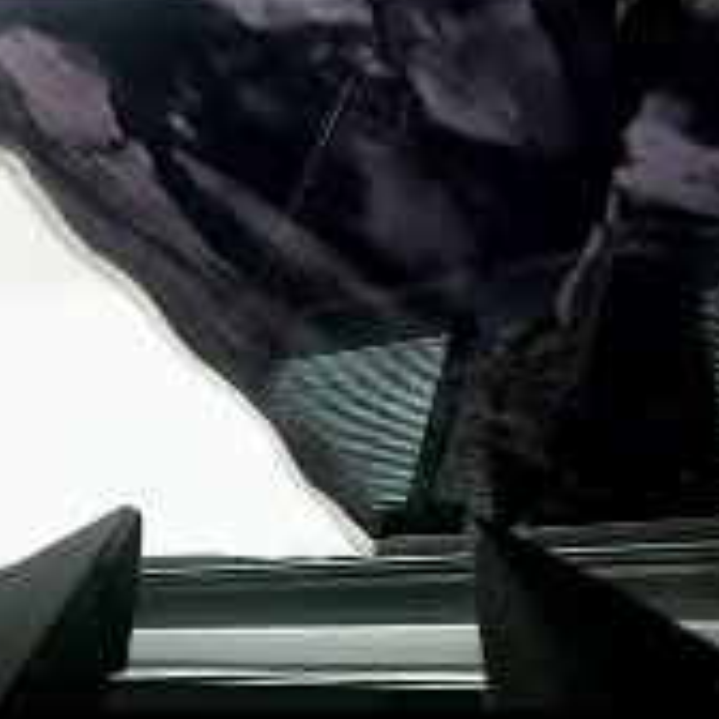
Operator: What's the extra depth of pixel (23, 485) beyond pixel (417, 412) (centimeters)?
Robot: 7cm.
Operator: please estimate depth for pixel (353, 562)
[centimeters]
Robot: 33cm.
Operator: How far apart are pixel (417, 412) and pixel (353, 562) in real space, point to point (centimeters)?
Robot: 8cm.
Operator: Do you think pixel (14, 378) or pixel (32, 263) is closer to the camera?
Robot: Pixel (32, 263).
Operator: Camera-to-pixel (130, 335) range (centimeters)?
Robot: 28cm.
